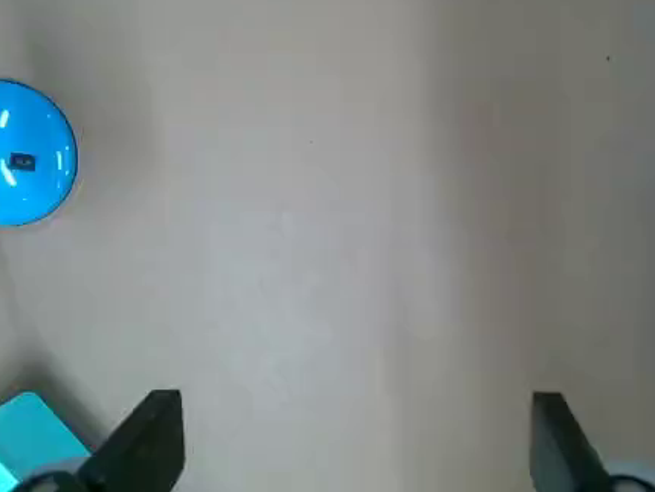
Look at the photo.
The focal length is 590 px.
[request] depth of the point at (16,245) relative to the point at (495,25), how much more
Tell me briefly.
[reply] That's about 0.092 metres.
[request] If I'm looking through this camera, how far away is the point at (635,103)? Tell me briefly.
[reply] The camera is 0.539 metres from the point at (635,103).
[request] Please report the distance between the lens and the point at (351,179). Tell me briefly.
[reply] I'd say 0.583 metres.
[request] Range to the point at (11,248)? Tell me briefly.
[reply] It's about 0.632 metres away.
